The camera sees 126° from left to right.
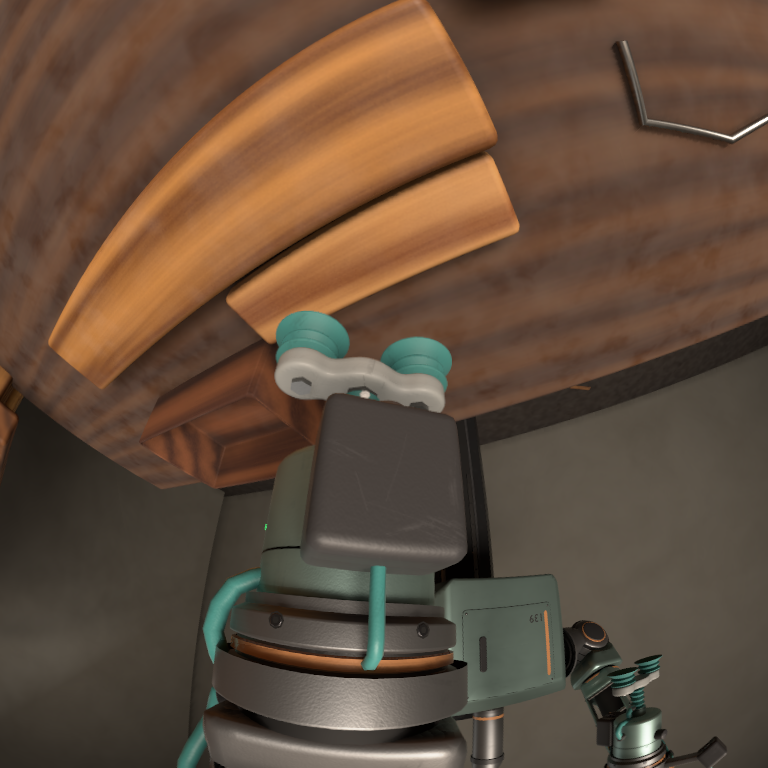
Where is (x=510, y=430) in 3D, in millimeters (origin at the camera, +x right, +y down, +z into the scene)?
(701, 258, 1833)

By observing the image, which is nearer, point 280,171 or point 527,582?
point 280,171

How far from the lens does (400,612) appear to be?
6.7 centimetres

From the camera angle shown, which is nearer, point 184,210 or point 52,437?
point 184,210

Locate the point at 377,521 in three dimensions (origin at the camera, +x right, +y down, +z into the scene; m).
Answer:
(-0.001, 0.025, 0.060)

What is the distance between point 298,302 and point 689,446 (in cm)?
194.8

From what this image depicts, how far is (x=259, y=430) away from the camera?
425 mm

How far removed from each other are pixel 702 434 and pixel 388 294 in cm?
194.1

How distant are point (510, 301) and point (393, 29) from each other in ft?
0.713

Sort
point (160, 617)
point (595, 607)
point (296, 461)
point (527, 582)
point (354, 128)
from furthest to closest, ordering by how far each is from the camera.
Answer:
point (160, 617) → point (595, 607) → point (527, 582) → point (354, 128) → point (296, 461)

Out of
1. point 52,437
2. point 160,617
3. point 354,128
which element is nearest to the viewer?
point 354,128

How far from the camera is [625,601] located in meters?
1.062

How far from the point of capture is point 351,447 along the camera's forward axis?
6.9 centimetres

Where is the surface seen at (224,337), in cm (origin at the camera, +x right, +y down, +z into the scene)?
(-15.3, -4.5, 30.8)

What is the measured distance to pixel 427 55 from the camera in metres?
0.116

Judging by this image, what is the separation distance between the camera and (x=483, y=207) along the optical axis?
189 mm

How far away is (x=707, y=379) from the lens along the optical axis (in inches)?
53.84

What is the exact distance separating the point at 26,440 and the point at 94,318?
2269mm

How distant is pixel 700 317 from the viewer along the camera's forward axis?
25.6cm

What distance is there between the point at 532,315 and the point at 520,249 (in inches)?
2.66

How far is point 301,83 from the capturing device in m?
0.128

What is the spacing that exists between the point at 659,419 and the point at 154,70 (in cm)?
212.4

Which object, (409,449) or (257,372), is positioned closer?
(409,449)
